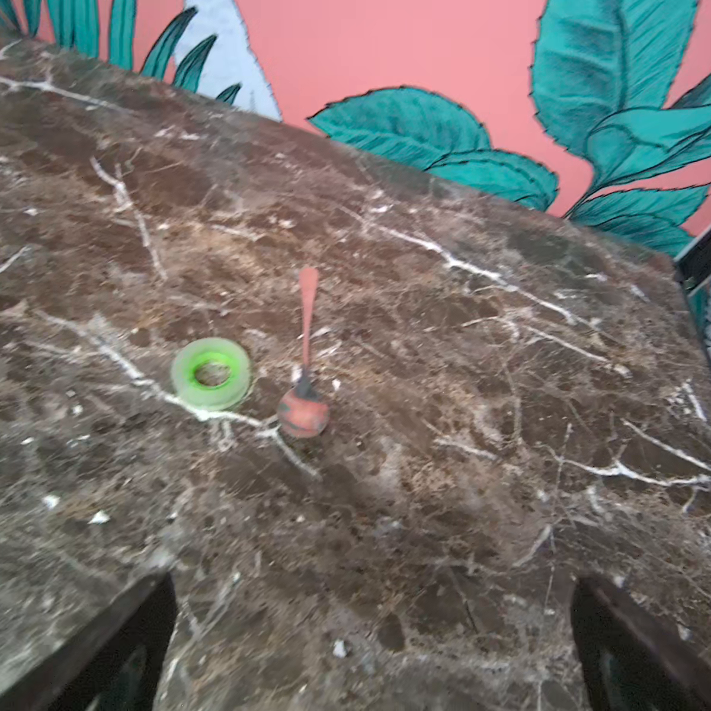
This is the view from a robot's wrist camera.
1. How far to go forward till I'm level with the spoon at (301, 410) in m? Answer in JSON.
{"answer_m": 0.162}
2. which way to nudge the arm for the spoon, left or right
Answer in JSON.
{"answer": "left"}
